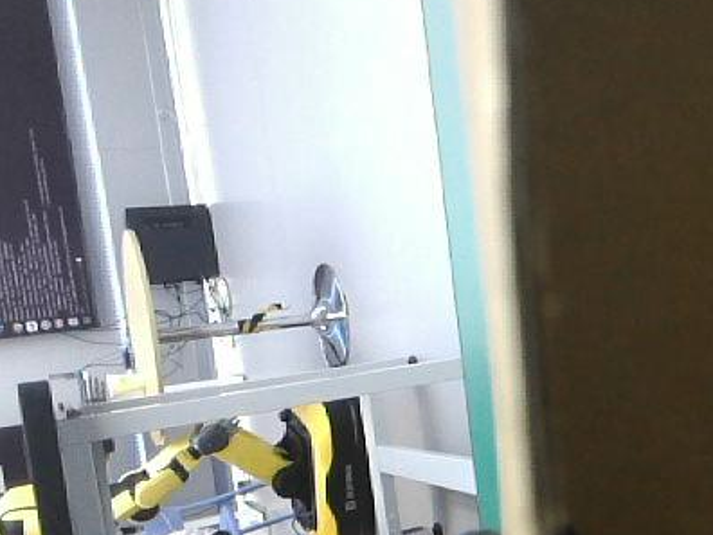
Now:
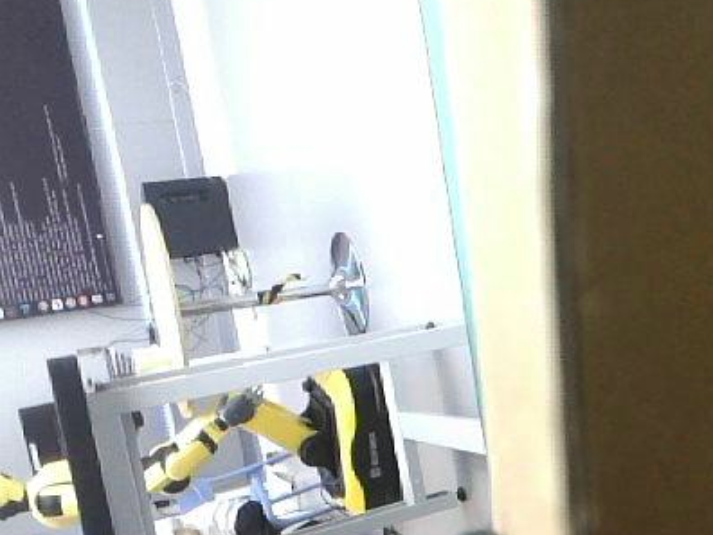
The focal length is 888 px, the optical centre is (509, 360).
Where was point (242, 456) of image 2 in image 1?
[213, 485]
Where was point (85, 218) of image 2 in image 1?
[65, 242]
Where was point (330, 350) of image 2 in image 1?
[310, 382]
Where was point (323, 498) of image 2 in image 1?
[295, 529]
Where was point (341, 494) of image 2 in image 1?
[313, 527]
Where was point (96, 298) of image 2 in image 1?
[72, 321]
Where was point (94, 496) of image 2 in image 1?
[59, 523]
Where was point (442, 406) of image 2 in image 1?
[421, 441]
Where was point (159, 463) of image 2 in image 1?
[128, 490]
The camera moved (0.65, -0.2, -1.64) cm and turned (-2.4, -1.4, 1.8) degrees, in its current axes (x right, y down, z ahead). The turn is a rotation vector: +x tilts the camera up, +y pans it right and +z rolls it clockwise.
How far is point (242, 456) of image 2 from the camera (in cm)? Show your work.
In image 1: (213, 485)
Lens distortion: small
Corrected for the turn = (213, 485) rotated by (2.4, 1.4, -1.8) degrees = (242, 455)
Disparity in y = 455 - 456 = -1 px, too small to triangulate
Depth ~ 428.4 cm
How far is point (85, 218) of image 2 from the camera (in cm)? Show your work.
In image 1: (65, 242)
Lens distortion: small
Corrected for the turn = (65, 242) rotated by (2.4, 1.4, -1.8) degrees = (85, 219)
Disparity in y = 219 - 218 = 1 px, too small to triangulate
Depth ~ 446.8 cm
